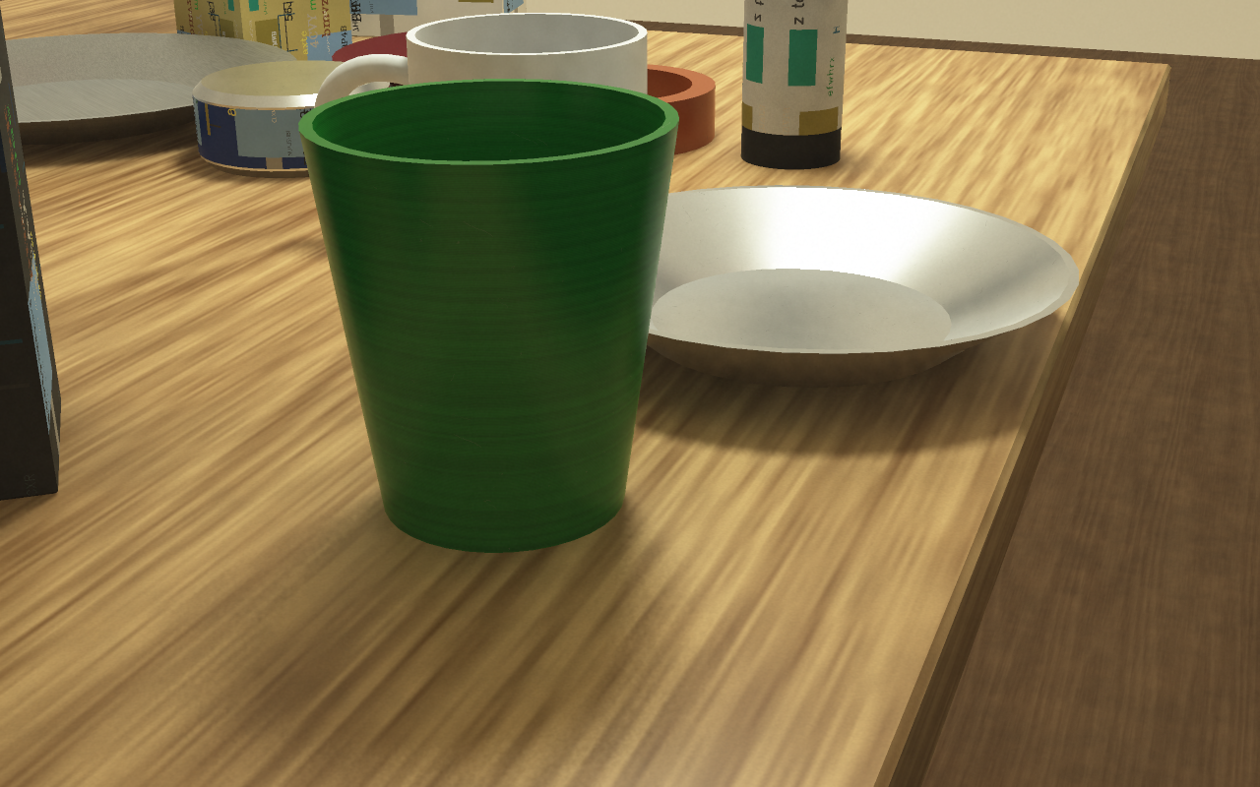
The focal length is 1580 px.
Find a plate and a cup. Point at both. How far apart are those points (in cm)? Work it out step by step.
Plate: at (842, 282), depth ≈ 52.9 cm
Cup: at (495, 294), depth ≈ 33.1 cm
Difference across the image ≈ 10.0 cm
Depth difference = 52.9 − 33.1 = 19.8 cm
Total distance = √(difference across the image² + depth difference²) = √(10.0² + 19.8²) = 22.2 cm
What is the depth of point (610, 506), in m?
0.38
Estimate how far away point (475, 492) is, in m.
0.36
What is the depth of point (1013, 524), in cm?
42.9
